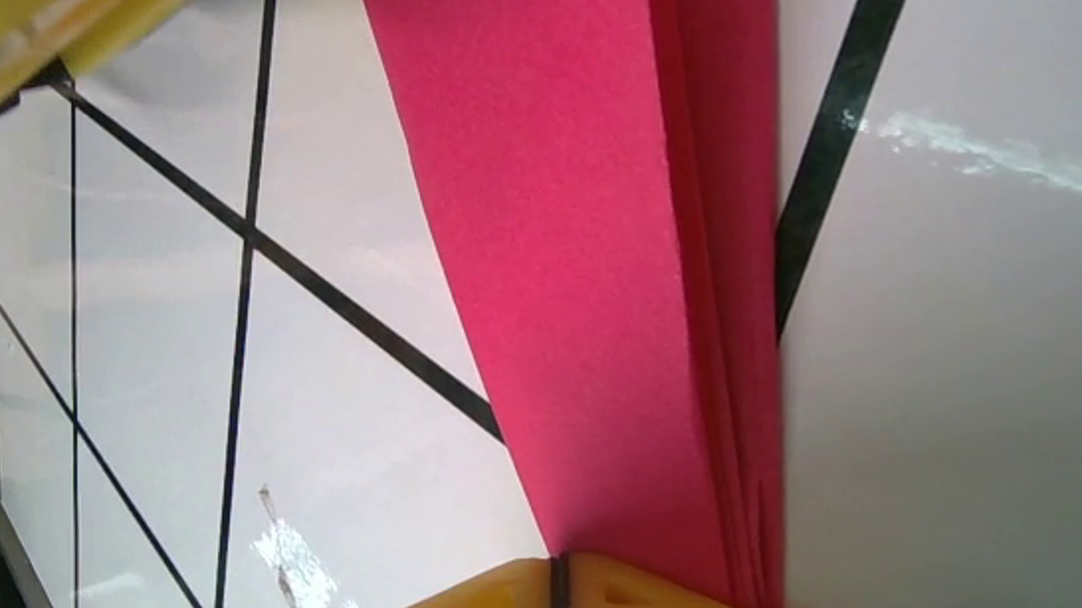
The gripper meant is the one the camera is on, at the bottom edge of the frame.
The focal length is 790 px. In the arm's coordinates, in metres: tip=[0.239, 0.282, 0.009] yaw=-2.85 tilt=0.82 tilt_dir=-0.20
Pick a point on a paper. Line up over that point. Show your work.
Paper: pixel (567, 6)
Spot straight below the gripper: (585, 590)
Error right in the picture ≈ 0.006 m (measured in the arm's xy plane; from this camera angle, the point appears left of the landing spot)
Error up in the picture ≈ 0.066 m
Picture right, in the arm's axes = (cos(yaw), sin(yaw)) = (cos(-2.85), sin(-2.85)) = (-0.958, -0.287)
Picture up, in the arm's axes = (-sin(yaw), cos(yaw)) = (0.287, -0.958)
Move = error right × picture right + error up × picture up = 0.006 × (-0.958, -0.287) + 0.066 × (0.287, -0.958) = (0.013, -0.065) m
Goal = tip + move = (0.239, 0.282) + (0.013, -0.065) = (0.252, 0.217) m
Length of the move = √(0.013² + (-0.065)²) = 0.066 m
Lined up before moving (within 0.02 m)? 0.066 ≥ 0.02, so no
